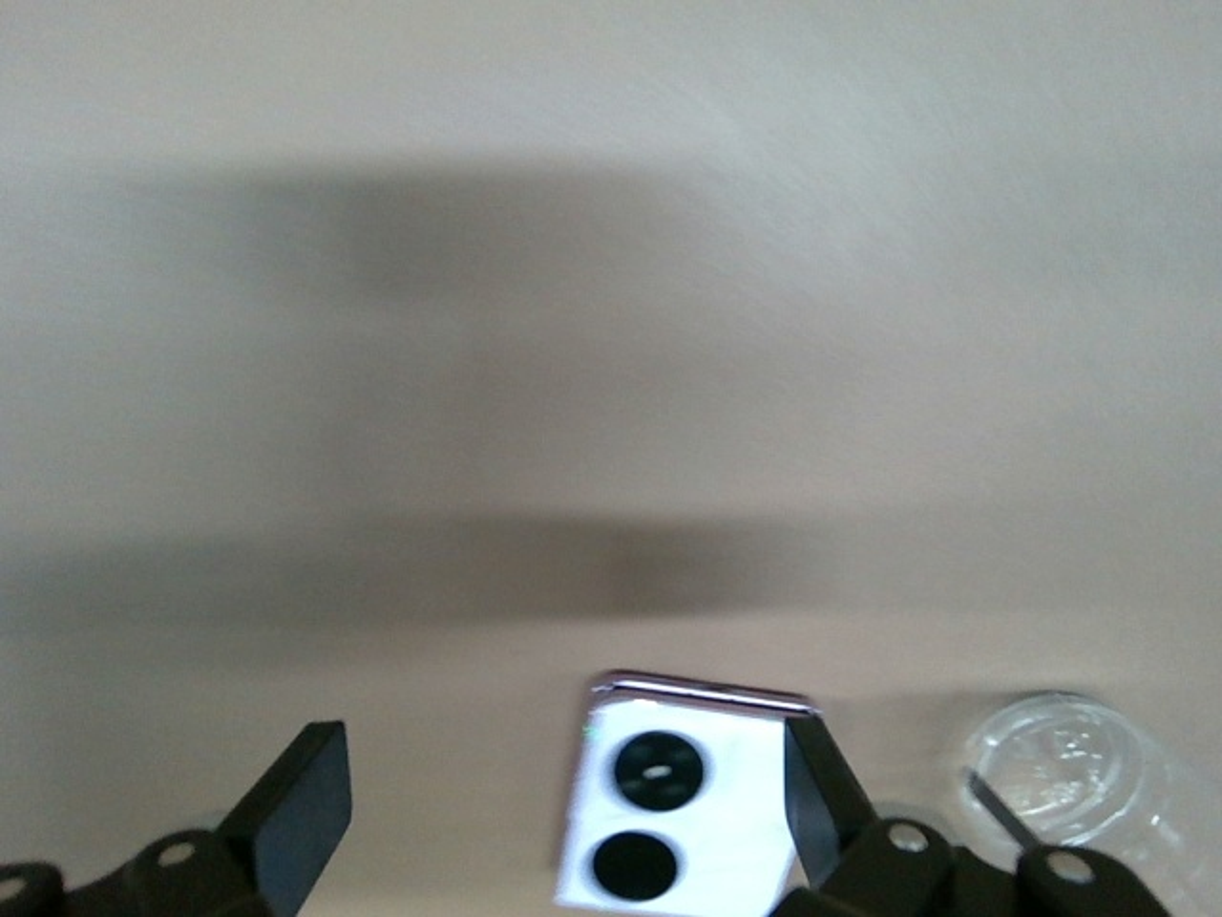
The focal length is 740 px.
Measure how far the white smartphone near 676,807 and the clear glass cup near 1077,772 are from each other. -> around 13.6 centimeters
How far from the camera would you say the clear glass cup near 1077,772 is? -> around 24.6 centimeters
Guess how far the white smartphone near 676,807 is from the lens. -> around 23.7 centimeters
